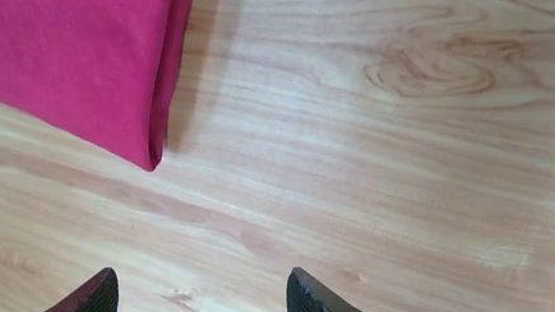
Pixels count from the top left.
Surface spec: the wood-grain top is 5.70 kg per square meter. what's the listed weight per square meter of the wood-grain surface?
5.70 kg
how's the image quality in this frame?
It's a bit soft and low-res, but bright enough to make things out.
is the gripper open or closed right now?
It's open, with a clear gap between the two fingertips.
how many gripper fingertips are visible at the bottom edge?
Two
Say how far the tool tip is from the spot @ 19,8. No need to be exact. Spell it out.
Sixteen centimetres
